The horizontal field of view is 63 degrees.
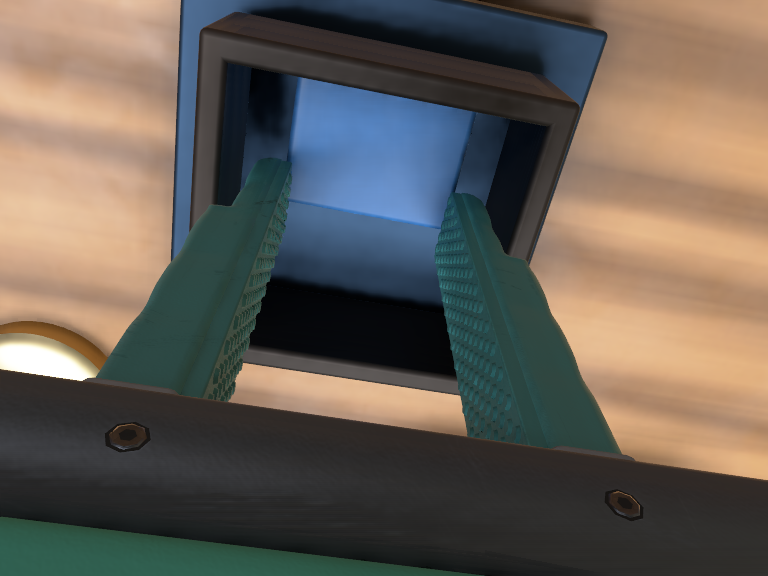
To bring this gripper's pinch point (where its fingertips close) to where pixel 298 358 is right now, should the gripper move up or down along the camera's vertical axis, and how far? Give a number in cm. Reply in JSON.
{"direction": "down", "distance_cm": 4.9}

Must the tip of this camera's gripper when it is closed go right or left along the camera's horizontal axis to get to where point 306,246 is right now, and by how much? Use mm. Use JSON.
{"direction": "left", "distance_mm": 24}

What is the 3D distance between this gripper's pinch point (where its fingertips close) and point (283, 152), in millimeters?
43

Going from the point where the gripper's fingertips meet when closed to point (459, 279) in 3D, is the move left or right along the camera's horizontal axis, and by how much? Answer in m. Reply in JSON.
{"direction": "right", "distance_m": 0.026}

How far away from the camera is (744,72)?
9.24 inches

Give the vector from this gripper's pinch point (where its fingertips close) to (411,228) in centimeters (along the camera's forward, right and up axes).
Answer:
(3.5, 1.6, -0.2)

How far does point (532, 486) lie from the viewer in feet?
0.249

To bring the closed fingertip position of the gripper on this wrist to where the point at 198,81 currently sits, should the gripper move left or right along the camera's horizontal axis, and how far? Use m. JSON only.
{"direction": "left", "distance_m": 0.045}

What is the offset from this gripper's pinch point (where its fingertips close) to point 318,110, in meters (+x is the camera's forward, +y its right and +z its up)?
(-0.012, -0.014, 0.029)

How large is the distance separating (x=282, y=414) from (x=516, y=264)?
9.7cm

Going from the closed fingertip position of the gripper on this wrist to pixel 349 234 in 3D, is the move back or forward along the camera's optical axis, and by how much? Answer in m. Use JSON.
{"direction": "forward", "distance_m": 0.036}

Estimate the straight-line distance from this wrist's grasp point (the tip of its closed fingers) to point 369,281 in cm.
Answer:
5.1

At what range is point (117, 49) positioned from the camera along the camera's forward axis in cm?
22.9

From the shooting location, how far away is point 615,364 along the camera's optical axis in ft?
0.978

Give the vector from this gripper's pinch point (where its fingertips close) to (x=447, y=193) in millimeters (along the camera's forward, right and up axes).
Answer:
(1, 27, 6)

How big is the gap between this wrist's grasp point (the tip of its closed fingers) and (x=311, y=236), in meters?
0.043

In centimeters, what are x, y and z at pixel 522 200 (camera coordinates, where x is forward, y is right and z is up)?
(19.1, 4.2, 2.6)

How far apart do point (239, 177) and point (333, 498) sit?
174 millimetres

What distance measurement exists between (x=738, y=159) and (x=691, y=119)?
0.027 m

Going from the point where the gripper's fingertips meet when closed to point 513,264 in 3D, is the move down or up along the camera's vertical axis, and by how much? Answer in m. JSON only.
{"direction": "down", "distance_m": 0.019}
